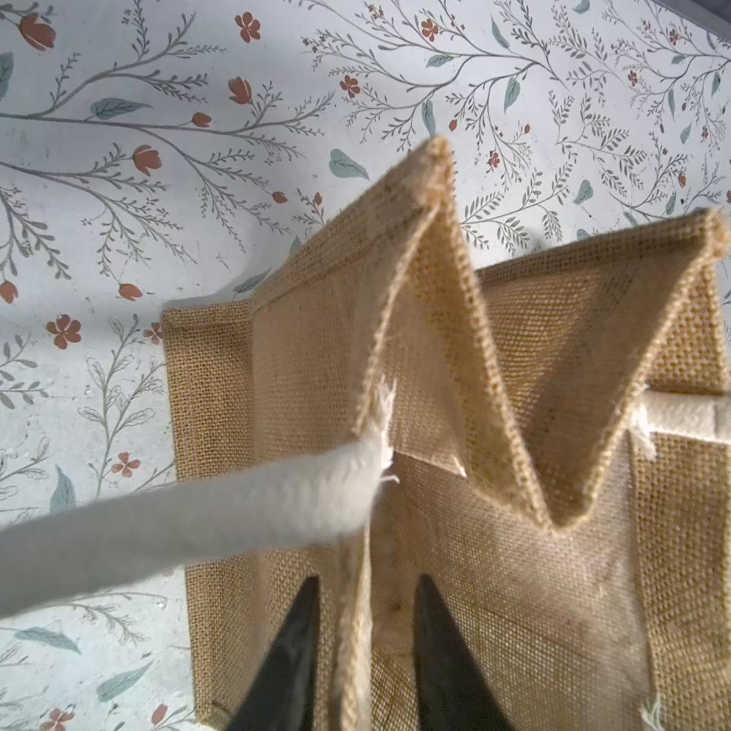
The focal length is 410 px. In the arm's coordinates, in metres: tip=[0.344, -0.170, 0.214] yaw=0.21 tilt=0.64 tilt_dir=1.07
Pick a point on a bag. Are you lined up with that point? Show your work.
Bag: at (566, 622)
Going straight down, the gripper lands at: (242, 456)
Error right in the picture: about 0.105 m
Error up in the picture: about -0.047 m
Picture right, in the arm's axes = (cos(yaw), sin(yaw)) = (cos(0.21), sin(0.21)) = (0.978, 0.208)
Picture up, in the arm's axes = (-sin(yaw), cos(yaw)) = (-0.208, 0.978)
Move = error right * picture right + error up * picture up = 0.105 * (0.978, 0.208) + (-0.047) * (-0.208, 0.978) = (0.112, -0.024) m
Goal = tip + move = (0.344, -0.170) + (0.112, -0.024) = (0.456, -0.194) m
Length of the move = sqrt(0.112^2 + (-0.024)^2) = 0.115 m
Lined up (within 0.02 m)? 0.115 >= 0.02, so no
